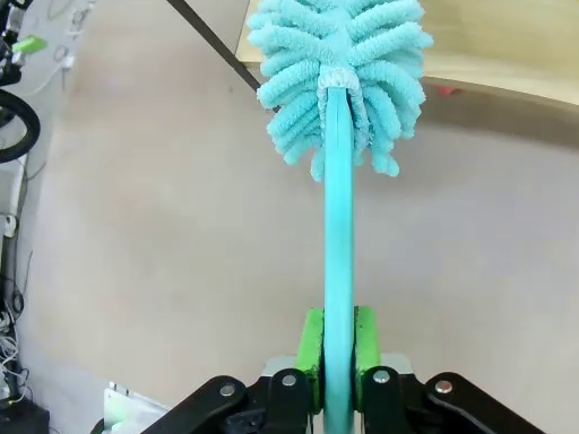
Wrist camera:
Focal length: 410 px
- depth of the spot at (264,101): 13.5 cm
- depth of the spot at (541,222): 39.2 cm
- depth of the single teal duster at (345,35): 12.3 cm
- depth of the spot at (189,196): 50.8 cm
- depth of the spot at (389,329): 43.1 cm
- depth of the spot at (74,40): 175.4 cm
